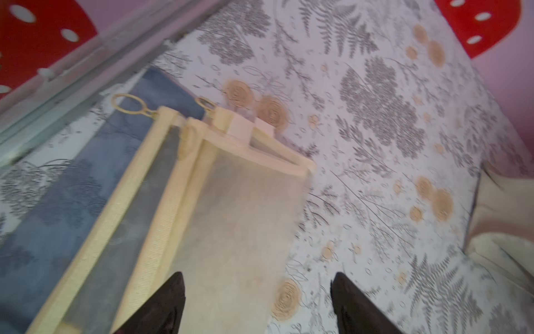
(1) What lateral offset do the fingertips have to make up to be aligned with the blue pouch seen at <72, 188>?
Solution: 0.150m to the left, more or less.
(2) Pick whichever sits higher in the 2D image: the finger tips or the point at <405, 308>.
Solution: The finger tips are higher in the 2D image.
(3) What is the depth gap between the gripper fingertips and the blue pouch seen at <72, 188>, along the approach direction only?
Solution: 0.065m along the approach axis.
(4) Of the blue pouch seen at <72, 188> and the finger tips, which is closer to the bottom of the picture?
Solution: The finger tips are closer to the bottom edge than the blue pouch seen at <72, 188>.
